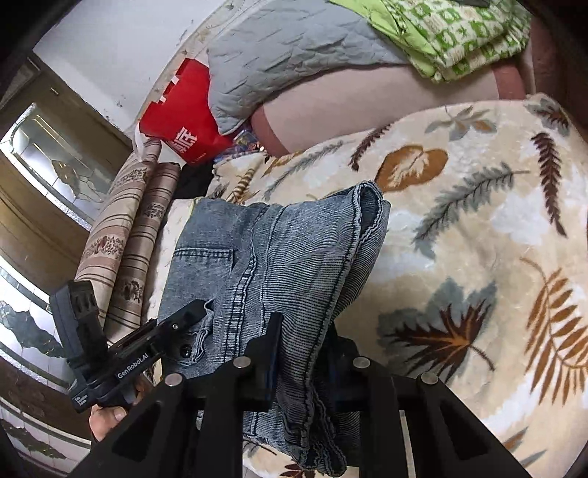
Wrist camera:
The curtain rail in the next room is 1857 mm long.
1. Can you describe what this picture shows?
A tilted indoor view shows a crumpled blue denim garment at a black gripper, with a printed cover, cushions, a red bag and a green-and-white cloth around it.
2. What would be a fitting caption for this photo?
A black gripper reaches for a denim garment on a patterned cover.
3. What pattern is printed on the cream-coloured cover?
Brown and grey leaves
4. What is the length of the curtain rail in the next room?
The curtain rail in the next room is 1857 mm long.
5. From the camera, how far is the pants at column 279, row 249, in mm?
around 155 mm
